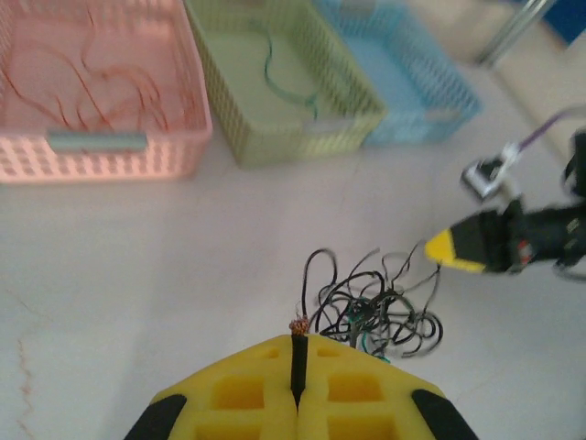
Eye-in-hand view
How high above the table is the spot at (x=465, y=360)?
0.000 metres

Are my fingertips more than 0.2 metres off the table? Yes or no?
Yes

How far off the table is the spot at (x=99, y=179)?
0.000 metres

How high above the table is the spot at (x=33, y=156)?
0.049 metres

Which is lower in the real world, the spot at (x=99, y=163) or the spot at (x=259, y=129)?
The spot at (x=99, y=163)

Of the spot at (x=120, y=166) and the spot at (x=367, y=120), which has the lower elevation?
The spot at (x=120, y=166)

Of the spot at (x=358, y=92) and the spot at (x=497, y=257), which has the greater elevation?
The spot at (x=497, y=257)

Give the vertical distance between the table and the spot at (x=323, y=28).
0.074 metres

